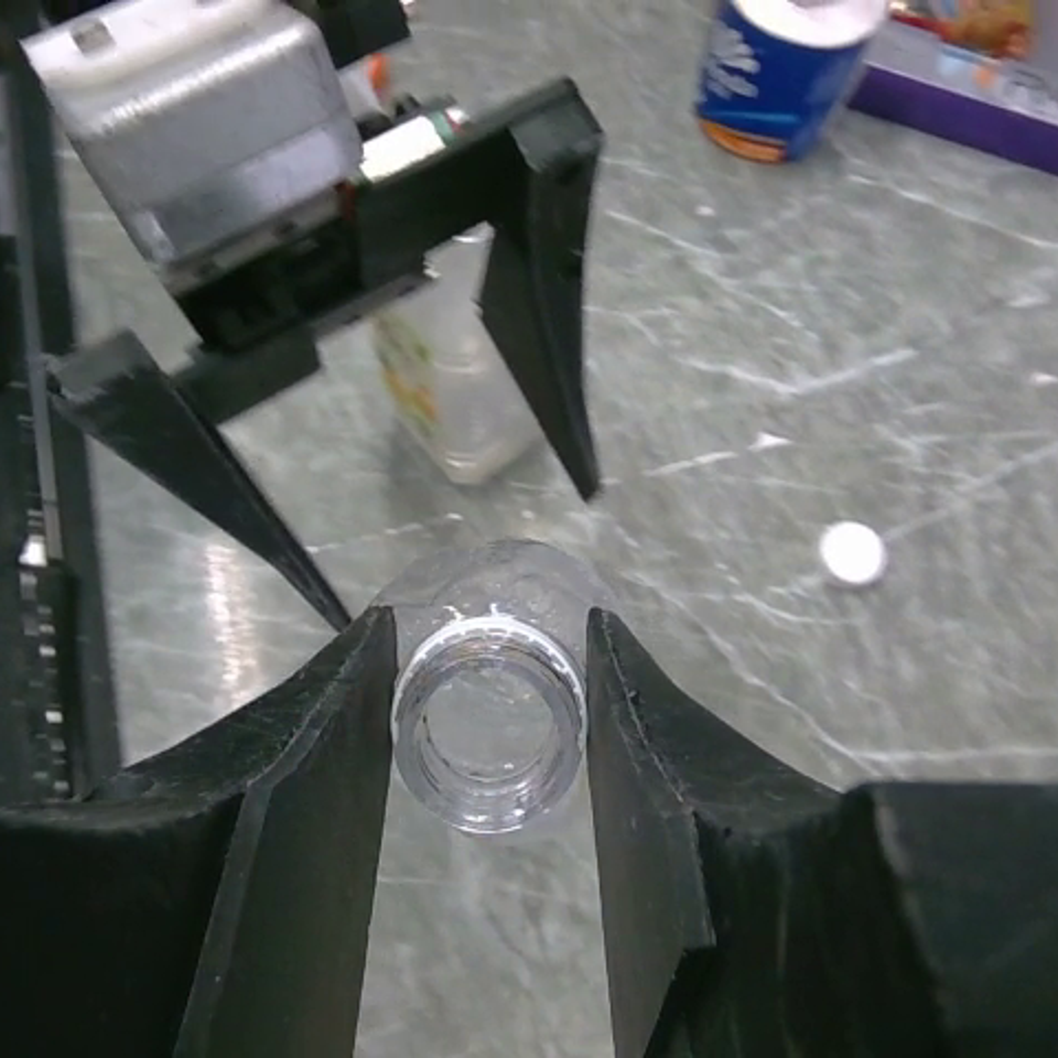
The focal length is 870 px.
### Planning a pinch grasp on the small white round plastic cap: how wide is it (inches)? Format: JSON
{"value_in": 1.6}

